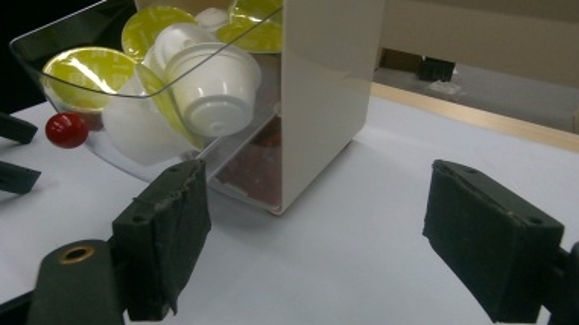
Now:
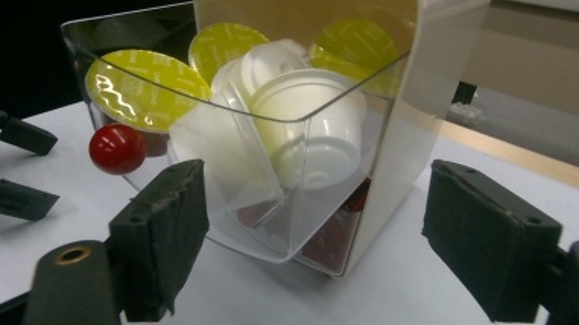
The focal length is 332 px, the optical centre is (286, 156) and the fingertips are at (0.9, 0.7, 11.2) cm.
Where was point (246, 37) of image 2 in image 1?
[169, 16]
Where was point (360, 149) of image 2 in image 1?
[254, 101]
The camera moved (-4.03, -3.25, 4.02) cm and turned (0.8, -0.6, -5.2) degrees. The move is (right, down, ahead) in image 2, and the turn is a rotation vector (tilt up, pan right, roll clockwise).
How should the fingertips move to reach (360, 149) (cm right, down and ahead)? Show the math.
Match in image 1: (254, 101)
Lens distortion: small
Corrected for the turn = (254, 101) rotated by (-0.8, 0.6, 5.2) degrees = (262, 103)
Parallax in x = 262 − 360 = -98 px
Pixels from centre = 262 − 286 = -24 px
Depth = (focal length × move right − pixels from centre × move ahead) / parallax = (332 × (-4.03) − (-24) × 4.02) / (-98) = (-1337.96 − (-96.48)) / (-98) = -1241.48 / (-98) = 12.7 cm
Right of the camera = (x − centre x) × depth / focal length = (360 − 286) × 12.7 / 332 = 2.8 cm
Down from the camera = (y − centre y) × depth / focal length = (149 − 156) × 12.7 / 332 = -0.3 cm
From the fingertips = (right, down, depth) − fingertips = (2.8, -0.3, 12.7) − (0.9, 0.7, 11.2) = (1.9, -1.0, 1.5) cm
Between the fingers? no
